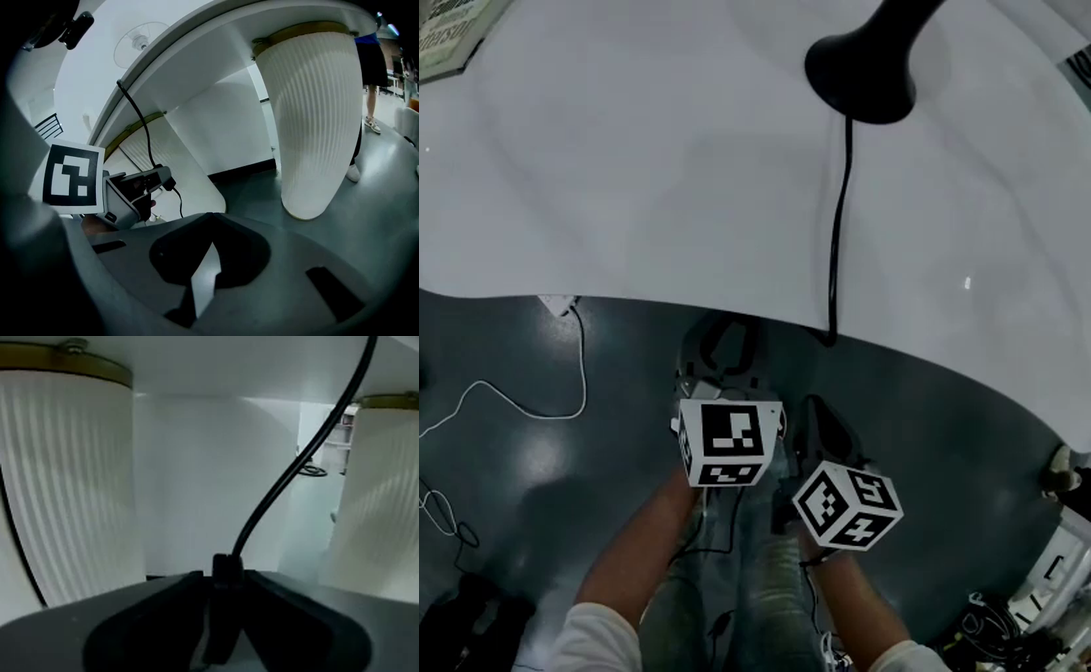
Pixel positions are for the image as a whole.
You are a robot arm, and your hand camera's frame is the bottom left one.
additional distance the point at (x=190, y=499) beyond the point at (x=265, y=388) = 27.7cm
the point at (x=32, y=466) depth (from camera) = 14.5cm
point-to-point distance the point at (x=265, y=388)–the point at (x=190, y=499) = 39.5cm
extra depth of the point at (x=168, y=403) over the point at (x=85, y=474) = 33.8cm
far object the point at (x=183, y=511) vs the point at (x=63, y=502) = the point at (x=183, y=511)
range the point at (x=63, y=502) to the point at (x=168, y=403) = 45.4cm
direct distance the point at (x=183, y=511)–the point at (x=85, y=474) = 47.2cm
